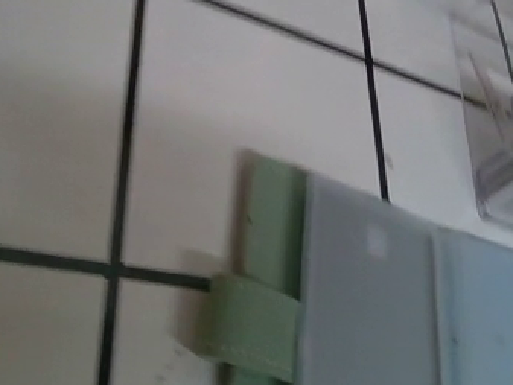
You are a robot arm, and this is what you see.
Q: how far in front of the tool tip is the small pale green strap at (247, 332), along the approach
A: 2 inches
